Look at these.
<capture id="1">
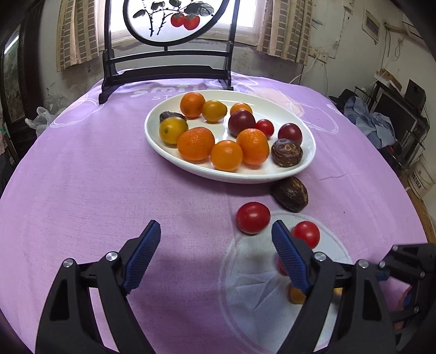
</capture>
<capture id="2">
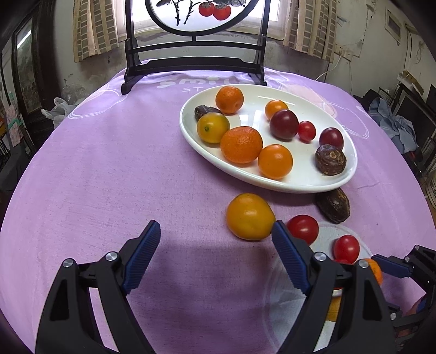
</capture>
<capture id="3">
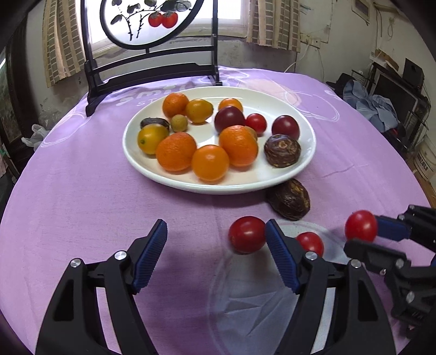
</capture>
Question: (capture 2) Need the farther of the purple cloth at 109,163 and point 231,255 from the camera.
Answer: I think the purple cloth at 109,163.

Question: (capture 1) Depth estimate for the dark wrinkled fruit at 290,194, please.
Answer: Around 6.4 inches.

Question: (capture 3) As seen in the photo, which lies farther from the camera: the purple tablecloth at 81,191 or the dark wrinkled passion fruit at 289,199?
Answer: I'd go with the purple tablecloth.

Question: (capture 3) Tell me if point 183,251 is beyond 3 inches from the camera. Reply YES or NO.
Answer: YES.

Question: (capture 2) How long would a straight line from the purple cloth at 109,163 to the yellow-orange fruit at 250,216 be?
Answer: Close to 6.9 inches.

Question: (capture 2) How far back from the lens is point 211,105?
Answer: Maybe 9.9 inches.

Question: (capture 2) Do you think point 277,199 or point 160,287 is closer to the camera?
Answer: Point 160,287 sits closer.

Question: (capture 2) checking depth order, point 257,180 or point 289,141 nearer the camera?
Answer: Point 257,180 is nearer the lens.

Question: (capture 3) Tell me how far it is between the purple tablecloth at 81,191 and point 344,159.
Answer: Looks like 15.0 inches.

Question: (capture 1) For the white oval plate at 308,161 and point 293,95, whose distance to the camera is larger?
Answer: The farther one is point 293,95.

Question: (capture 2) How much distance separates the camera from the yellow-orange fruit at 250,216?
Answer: That's 4.7 inches.

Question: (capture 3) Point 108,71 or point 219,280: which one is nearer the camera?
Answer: The closer one is point 219,280.

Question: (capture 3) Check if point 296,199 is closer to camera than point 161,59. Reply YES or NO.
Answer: YES.

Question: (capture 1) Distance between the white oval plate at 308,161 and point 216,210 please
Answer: 4.7 inches

